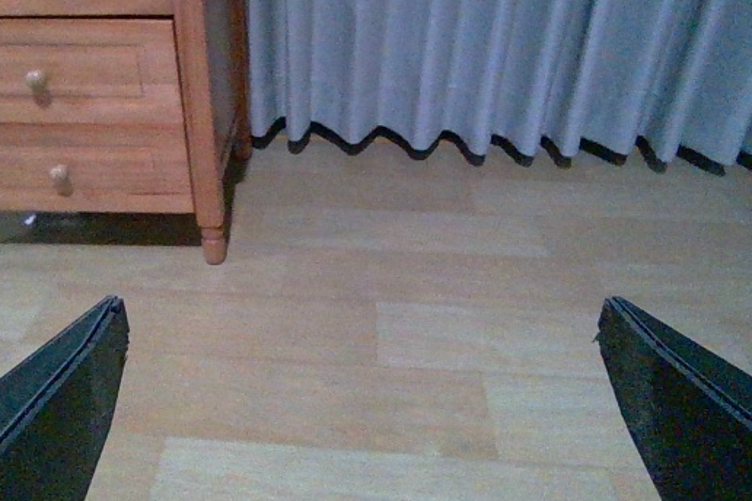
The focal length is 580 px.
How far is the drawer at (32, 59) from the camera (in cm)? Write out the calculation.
Real size ≈ 14.1 cm
Endpoints: (32, 19), (32, 121)
Size in the image = 121 - 19 = 102 px
Distance = focal length × real size / size in the image = 580 × 14.1 / 102 = 80.2 cm
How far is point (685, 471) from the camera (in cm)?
8.1
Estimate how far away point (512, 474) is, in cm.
64.6
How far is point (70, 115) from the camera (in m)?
0.803
